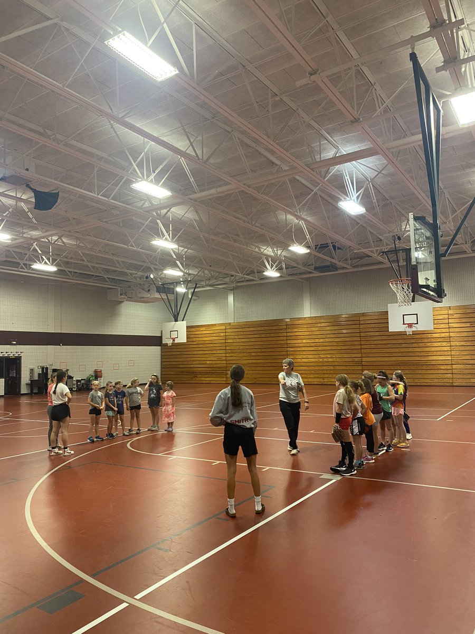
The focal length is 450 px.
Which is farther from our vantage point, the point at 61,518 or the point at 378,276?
the point at 378,276

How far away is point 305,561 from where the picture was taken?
15.1 ft

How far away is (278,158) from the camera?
46.4 ft

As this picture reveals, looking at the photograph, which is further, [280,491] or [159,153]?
[159,153]

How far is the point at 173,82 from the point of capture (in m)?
10.1

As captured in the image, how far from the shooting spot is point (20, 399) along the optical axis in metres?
24.9

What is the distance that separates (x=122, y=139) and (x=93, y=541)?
11.0 metres

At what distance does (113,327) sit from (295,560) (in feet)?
98.1

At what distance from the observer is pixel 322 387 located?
28.3 m

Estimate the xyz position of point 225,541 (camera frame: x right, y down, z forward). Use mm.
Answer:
(-137, 2584, 5125)

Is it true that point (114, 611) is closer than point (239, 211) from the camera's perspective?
Yes

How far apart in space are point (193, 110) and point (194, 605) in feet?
35.3

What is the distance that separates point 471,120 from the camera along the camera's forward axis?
342 inches

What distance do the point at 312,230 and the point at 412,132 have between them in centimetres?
1031

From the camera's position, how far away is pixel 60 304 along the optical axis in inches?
1168

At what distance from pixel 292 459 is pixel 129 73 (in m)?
9.07

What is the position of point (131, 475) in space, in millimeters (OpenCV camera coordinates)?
(-1952, 2916, 8219)

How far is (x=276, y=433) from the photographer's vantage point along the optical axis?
1229cm

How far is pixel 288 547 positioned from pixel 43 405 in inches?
769

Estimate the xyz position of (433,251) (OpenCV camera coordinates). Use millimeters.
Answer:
(4106, -1365, 9328)

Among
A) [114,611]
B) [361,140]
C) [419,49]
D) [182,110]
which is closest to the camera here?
[114,611]

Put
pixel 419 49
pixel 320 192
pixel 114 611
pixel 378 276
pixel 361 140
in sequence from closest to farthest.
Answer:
1. pixel 114 611
2. pixel 419 49
3. pixel 361 140
4. pixel 320 192
5. pixel 378 276

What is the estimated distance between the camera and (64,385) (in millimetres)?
10133
